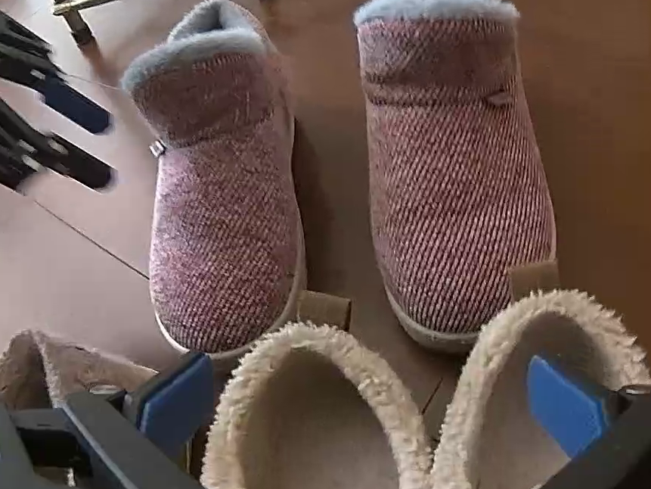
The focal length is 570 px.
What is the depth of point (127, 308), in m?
0.33
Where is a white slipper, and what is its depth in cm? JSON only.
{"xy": [469, 455], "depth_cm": 16.0}
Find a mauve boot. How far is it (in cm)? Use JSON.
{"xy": [461, 205], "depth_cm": 25.2}
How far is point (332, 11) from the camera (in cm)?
49.2
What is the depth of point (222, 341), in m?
0.24
